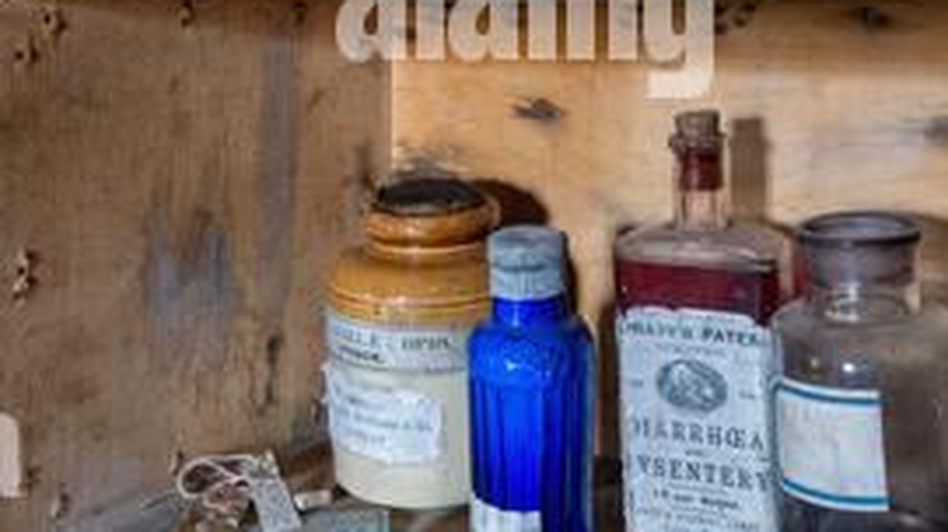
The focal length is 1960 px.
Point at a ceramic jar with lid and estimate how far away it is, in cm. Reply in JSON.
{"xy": [407, 341], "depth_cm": 86.7}
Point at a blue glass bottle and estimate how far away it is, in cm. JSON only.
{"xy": [533, 407], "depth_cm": 82.3}
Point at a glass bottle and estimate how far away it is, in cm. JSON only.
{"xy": [697, 362], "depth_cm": 83.1}
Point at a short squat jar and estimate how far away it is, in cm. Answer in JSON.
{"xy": [872, 435], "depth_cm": 76.4}
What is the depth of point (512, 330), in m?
0.827
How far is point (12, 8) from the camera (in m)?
0.858
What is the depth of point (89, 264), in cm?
89.6
